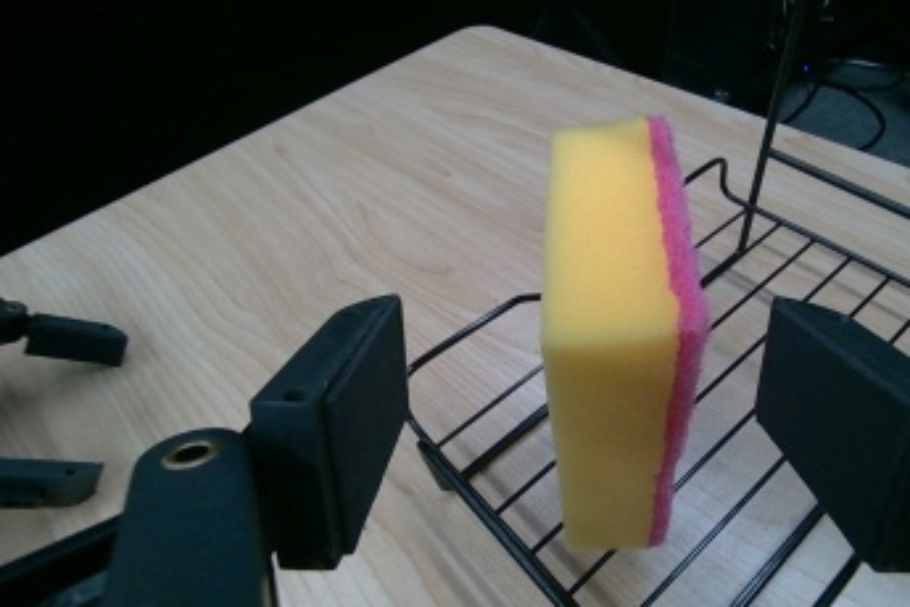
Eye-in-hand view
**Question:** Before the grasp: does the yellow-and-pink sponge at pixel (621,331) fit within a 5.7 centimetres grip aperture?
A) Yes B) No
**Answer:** A

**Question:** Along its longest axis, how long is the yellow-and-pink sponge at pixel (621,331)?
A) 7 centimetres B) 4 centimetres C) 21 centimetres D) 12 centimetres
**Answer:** D

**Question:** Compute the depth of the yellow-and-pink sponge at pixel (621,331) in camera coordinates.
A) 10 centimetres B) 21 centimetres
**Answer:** A

